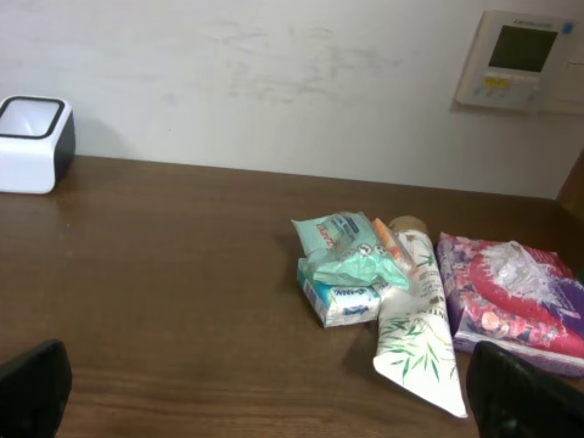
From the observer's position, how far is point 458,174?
0.67 m

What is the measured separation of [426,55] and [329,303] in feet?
1.37

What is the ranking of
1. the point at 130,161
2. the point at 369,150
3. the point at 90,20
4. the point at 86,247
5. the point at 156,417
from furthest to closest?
1. the point at 369,150
2. the point at 130,161
3. the point at 90,20
4. the point at 86,247
5. the point at 156,417

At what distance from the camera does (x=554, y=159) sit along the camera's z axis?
0.68 m

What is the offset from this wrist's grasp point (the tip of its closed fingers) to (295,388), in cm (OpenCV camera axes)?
(0.9, 8.9, 19.4)

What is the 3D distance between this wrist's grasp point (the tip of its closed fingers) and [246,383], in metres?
0.21

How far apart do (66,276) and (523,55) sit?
649mm

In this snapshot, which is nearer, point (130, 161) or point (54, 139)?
point (54, 139)

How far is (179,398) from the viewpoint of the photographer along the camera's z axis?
26.5cm

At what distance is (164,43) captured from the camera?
0.53 m

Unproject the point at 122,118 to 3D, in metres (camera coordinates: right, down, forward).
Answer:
(-0.253, -0.150, 0.570)

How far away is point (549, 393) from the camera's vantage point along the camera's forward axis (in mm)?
71

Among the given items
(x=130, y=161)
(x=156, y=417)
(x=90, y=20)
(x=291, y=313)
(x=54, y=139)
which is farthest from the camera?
(x=130, y=161)

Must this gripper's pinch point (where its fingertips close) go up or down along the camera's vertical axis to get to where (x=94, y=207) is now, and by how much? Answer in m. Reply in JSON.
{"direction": "up", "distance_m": 0.049}

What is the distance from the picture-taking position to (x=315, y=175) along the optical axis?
64.7cm

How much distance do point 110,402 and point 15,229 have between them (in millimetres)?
249

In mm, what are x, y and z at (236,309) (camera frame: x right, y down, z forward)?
(-50, 81, 350)

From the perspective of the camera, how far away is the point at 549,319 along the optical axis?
0.32 meters

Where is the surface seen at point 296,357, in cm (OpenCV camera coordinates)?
(0.3, 11.0, 31.5)

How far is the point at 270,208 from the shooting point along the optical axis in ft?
1.73

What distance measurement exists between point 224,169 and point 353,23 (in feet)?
0.91

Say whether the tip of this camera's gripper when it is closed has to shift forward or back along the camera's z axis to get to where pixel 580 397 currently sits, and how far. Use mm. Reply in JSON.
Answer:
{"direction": "back", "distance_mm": 25}

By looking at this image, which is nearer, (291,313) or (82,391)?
(82,391)

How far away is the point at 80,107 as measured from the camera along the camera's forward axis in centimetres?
55.5

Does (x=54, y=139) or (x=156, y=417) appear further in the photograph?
(x=54, y=139)

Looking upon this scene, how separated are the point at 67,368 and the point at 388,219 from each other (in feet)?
1.63

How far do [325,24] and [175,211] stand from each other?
323mm
